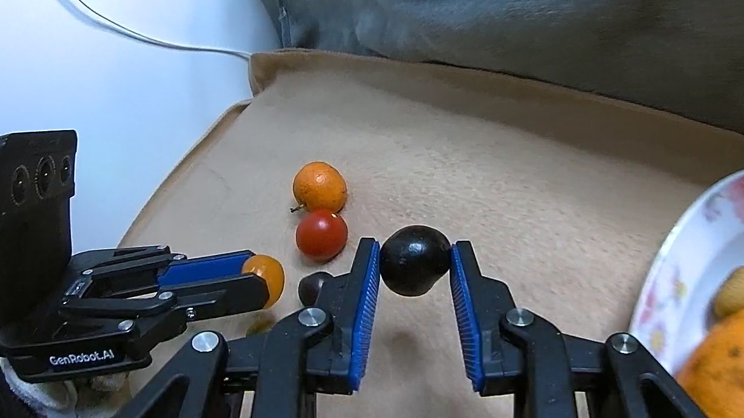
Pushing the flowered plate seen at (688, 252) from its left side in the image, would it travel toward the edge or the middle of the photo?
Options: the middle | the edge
the edge
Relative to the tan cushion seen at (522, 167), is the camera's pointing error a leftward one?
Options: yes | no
yes
